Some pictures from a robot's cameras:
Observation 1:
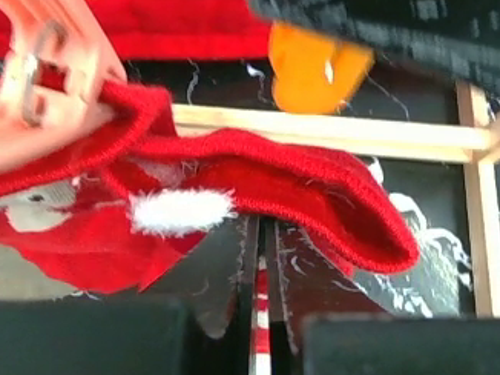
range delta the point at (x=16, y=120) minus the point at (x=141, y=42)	-29.6 cm
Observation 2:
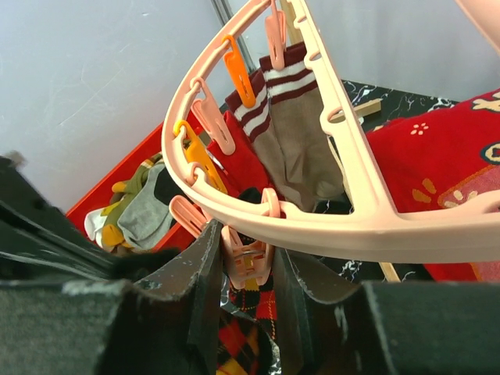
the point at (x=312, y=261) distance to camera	9.4 cm
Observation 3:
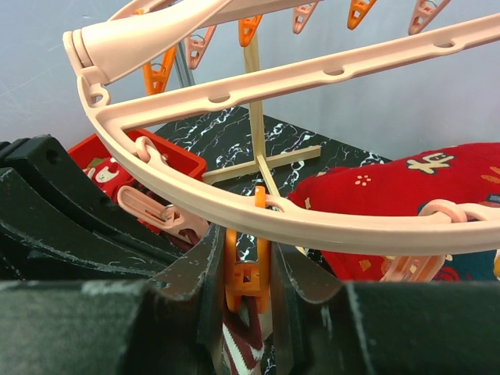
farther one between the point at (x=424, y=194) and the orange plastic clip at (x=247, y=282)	the point at (x=424, y=194)
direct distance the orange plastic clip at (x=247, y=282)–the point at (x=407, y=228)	6.0 cm
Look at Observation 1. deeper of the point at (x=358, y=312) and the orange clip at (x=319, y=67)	the orange clip at (x=319, y=67)
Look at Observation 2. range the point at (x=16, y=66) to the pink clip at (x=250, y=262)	67.0 cm
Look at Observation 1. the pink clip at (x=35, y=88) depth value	10.9 cm
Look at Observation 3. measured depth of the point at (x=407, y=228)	9.2 cm
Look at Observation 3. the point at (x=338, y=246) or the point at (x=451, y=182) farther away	the point at (x=451, y=182)
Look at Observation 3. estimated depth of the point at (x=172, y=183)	11.6 cm
